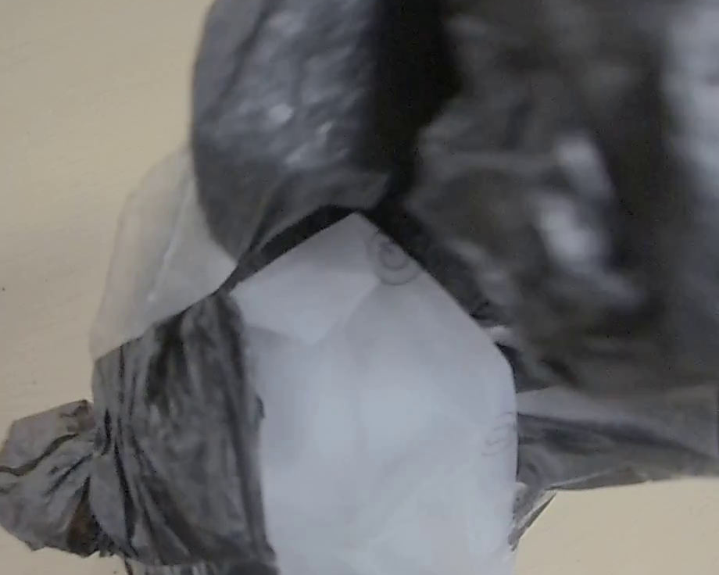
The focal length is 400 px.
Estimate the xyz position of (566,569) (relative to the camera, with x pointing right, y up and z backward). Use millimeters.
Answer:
(67, -77, -98)

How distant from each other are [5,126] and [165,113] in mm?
82

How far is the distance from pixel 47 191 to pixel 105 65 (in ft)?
0.264

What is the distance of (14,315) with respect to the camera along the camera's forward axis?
102 mm

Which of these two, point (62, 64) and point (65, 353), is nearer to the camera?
point (65, 353)

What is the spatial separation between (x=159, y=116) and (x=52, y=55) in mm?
97

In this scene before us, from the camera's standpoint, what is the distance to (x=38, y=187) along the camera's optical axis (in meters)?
0.127

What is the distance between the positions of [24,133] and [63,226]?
67mm

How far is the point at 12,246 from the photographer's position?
113mm

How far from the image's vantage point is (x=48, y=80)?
15.8 centimetres

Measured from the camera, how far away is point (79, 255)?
0.377 ft

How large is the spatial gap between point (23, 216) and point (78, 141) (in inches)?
1.54

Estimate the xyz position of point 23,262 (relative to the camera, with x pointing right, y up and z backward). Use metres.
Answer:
(-0.113, 0.016, -0.111)

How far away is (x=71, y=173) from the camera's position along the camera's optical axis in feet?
0.429

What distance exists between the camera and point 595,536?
105mm

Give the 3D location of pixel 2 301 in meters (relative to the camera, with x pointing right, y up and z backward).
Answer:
(-0.117, 0.003, -0.103)

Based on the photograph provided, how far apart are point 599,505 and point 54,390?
17.2 centimetres

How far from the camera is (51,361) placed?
0.097 metres

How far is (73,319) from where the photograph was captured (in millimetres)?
104
